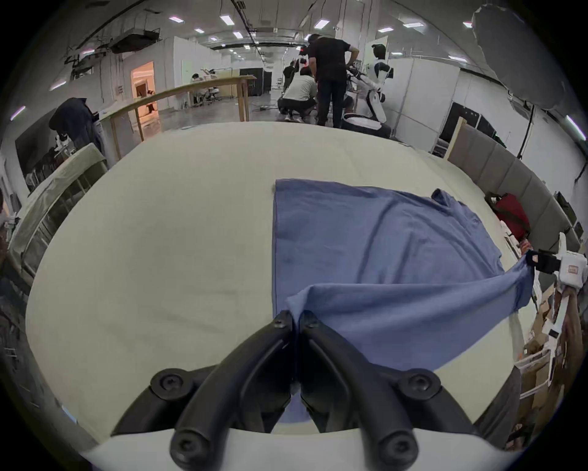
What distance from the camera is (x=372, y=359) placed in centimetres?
13.4

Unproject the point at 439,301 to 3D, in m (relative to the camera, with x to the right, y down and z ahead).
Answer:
(0.185, 0.083, 0.160)

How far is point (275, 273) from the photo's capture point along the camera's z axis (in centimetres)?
21.2

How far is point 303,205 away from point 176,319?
260 millimetres

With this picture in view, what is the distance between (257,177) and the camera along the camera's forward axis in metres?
0.367

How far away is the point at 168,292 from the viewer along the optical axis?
0.176 metres

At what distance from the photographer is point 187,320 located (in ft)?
0.519

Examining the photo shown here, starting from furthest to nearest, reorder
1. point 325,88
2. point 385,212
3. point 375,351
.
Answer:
point 325,88, point 385,212, point 375,351

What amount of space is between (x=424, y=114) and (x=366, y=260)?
3205mm

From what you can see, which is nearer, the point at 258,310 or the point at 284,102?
the point at 258,310

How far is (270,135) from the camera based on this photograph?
592 millimetres

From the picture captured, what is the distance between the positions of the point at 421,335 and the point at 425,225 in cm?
25.6

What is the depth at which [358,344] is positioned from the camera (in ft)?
0.466

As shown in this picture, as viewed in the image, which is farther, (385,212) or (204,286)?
(385,212)

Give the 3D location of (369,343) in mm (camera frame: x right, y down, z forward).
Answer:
(75, 107, 143)

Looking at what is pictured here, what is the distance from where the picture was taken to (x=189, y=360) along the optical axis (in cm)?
12.9

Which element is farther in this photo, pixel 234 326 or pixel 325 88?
pixel 325 88

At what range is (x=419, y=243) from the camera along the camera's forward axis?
27.1 centimetres

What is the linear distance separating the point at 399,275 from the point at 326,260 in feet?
0.373

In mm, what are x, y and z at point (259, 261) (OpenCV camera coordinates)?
(-46, 34, 223)

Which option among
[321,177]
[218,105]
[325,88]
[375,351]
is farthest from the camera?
[218,105]

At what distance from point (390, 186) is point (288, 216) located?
0.311 m

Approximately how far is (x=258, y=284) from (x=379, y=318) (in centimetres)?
14.2
